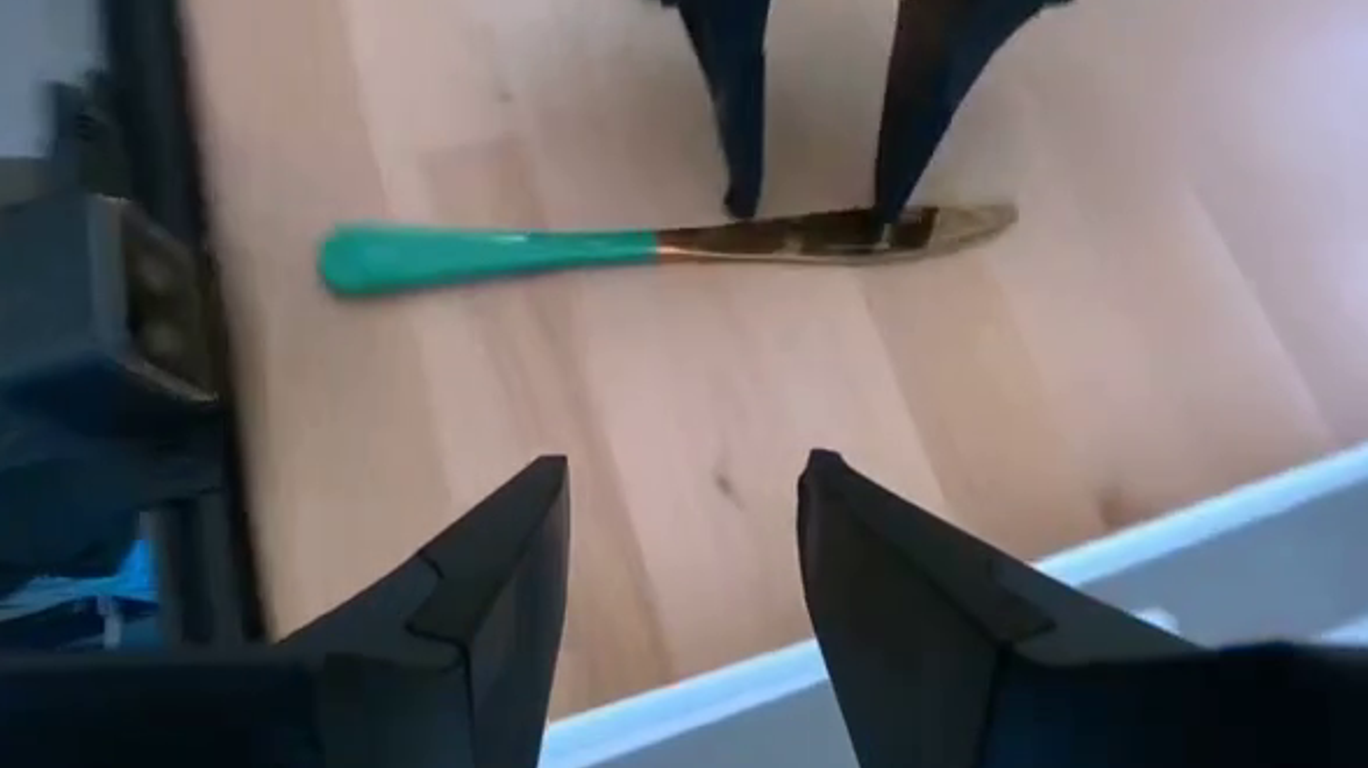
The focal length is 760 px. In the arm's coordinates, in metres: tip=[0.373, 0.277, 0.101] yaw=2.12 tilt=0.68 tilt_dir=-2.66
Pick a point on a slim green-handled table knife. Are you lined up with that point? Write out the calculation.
Slim green-handled table knife: at (659, 243)
Going straight down, the gripper lands at: (642, 552)
Gap right in the image ~ 0.005 m
Gap up in the image ~ 0.093 m
Image right, in the arm's axes = (cos(yaw), sin(yaw)) = (cos(2.12), sin(2.12)) = (-0.522, 0.853)
Image up, in the arm's axes = (-sin(yaw), cos(yaw)) = (-0.853, -0.522)
Move = gap right * image right + gap up * image up = 0.005 * (-0.522, 0.853) + 0.093 * (-0.853, -0.522) = (-0.082, -0.044) m
Goal = tip + move = (0.373, 0.277) + (-0.082, -0.044) = (0.291, 0.233) m
Length of the move = sqrt((-0.082)**2 + (-0.044)**2) = 0.093 m
Lined up (within 0.02 m)? 0.093 >= 0.02, so no
